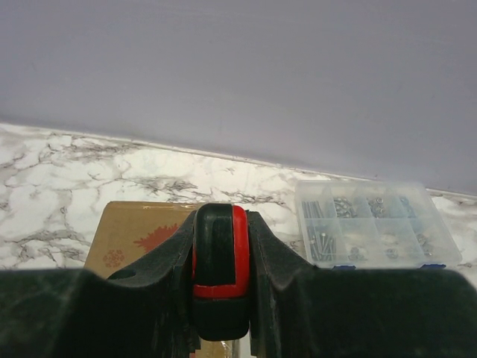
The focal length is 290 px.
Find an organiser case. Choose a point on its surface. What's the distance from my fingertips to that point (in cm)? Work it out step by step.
Where the fingertips would meet: pixel (229, 219), depth ≈ 14.9 cm
Organiser case: pixel (376, 224), depth ≈ 40.3 cm
Ahead = object depth − fingertip depth = 40.3 − 14.9 = 25.4 cm
Right of the fingertips ≈ 19.4 cm
Down from the fingertips ≈ 4.0 cm
Straight-line distance = √(ahead² + right² + down²) = √(25.4² + 19.4² + 4.0²) = 32.2 cm
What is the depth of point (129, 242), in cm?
27.8
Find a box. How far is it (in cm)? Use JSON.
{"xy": [138, 234], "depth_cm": 28.3}
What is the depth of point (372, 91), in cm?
39.3
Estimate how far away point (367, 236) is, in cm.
38.9
